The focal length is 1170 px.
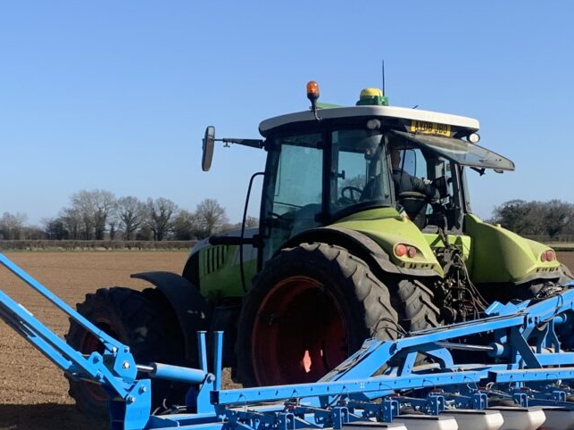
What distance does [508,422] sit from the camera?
5965mm

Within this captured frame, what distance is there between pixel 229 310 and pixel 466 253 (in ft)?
6.04

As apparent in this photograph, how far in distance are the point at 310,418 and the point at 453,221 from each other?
2664mm

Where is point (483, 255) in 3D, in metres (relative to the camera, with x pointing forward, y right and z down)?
(7.82, 1.32, 0.27)

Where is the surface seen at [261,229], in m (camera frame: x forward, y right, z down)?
(8.17, -0.17, 0.11)

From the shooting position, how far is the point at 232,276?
28.1ft

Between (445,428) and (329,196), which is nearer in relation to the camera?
(445,428)

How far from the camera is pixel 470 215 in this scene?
8080mm

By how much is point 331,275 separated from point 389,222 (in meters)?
0.81

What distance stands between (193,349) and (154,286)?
0.67 meters

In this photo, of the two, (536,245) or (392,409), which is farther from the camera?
(536,245)

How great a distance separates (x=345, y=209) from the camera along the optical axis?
765 centimetres

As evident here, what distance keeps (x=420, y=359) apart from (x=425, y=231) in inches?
51.8

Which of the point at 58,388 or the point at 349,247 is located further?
the point at 58,388

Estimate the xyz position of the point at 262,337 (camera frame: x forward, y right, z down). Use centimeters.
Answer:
(727, -15, 76)

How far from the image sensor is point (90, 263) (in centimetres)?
4563

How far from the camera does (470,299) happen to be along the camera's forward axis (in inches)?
291

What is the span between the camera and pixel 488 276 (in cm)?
779

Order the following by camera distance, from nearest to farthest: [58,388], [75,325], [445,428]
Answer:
[445,428], [75,325], [58,388]

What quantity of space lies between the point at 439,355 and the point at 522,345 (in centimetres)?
60

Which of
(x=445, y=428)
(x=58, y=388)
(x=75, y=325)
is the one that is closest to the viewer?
(x=445, y=428)

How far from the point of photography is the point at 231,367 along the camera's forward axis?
7.56 meters

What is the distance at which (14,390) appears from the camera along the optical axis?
37.1ft
